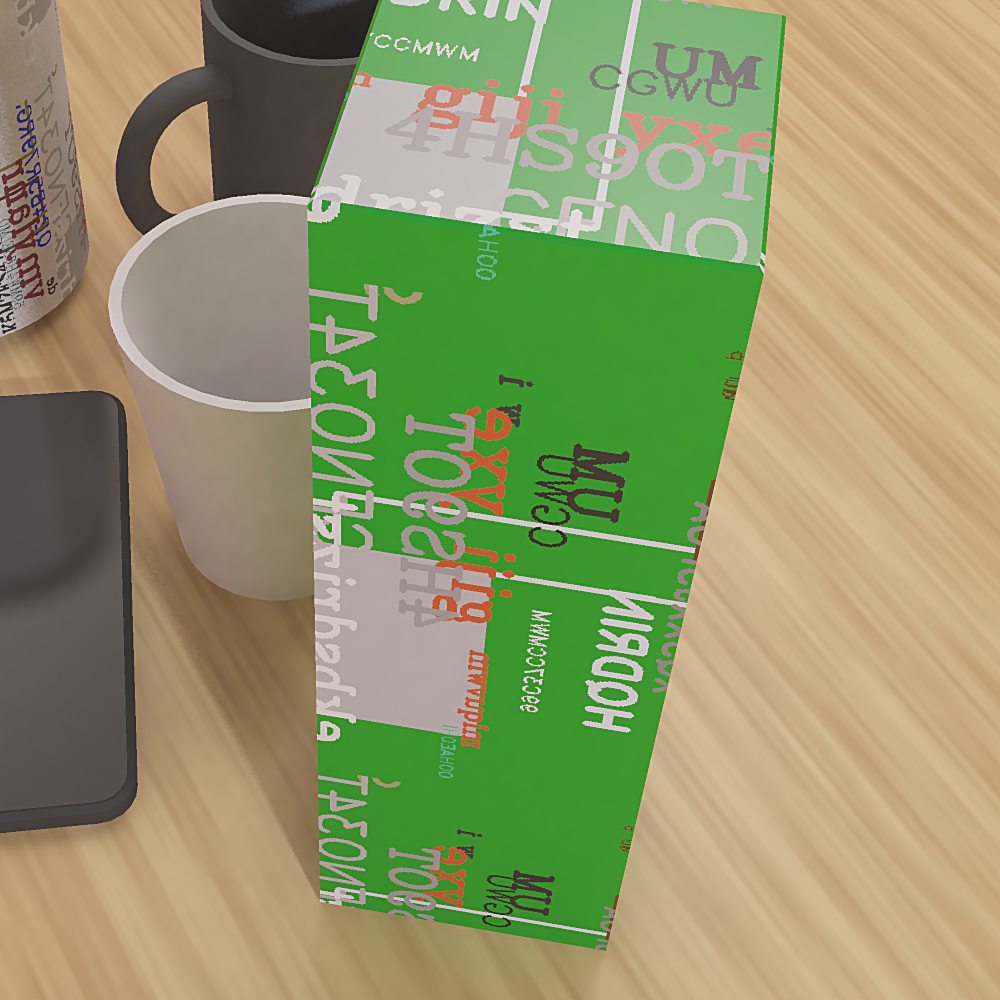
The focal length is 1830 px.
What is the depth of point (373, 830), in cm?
40.7
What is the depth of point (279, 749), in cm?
46.4
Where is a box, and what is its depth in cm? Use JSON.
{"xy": [521, 432], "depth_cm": 30.4}
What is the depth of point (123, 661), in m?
0.468
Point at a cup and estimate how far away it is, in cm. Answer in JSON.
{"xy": [233, 343], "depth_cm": 49.6}
